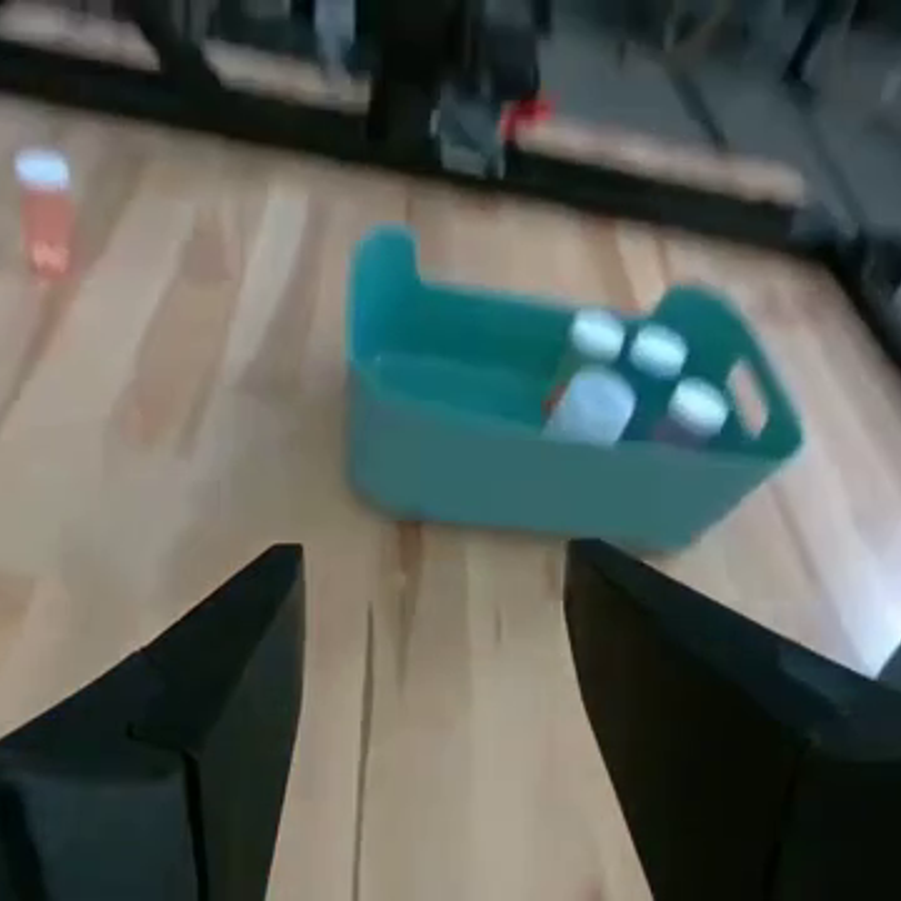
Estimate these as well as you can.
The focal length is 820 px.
In image terms, the vertical direction the teal bin @ x=456, y=349 must move to reach the small bottle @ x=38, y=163 is up.
The teal bin @ x=456, y=349 lies, in relation to the small bottle, on the right side of it in the image.
